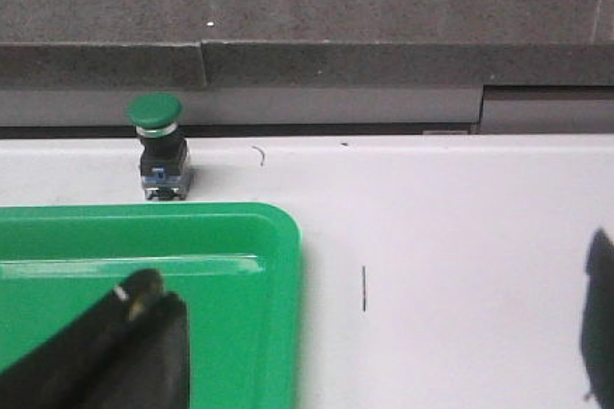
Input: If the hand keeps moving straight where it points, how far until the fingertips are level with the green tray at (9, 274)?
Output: Around 298 millimetres.
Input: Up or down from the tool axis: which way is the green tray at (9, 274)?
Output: Down.
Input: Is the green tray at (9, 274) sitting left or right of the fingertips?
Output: Left.
